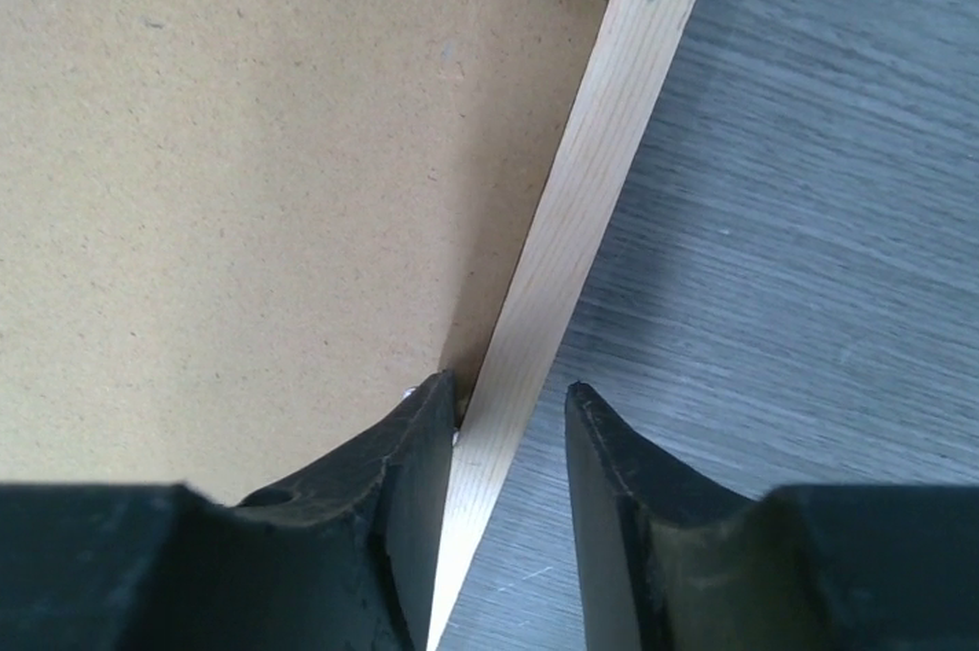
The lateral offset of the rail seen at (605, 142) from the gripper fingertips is 2.0cm right.
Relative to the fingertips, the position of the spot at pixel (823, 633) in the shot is lower.
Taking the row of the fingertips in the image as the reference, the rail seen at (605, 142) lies above it.
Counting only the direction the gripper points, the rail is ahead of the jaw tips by 2.2cm.
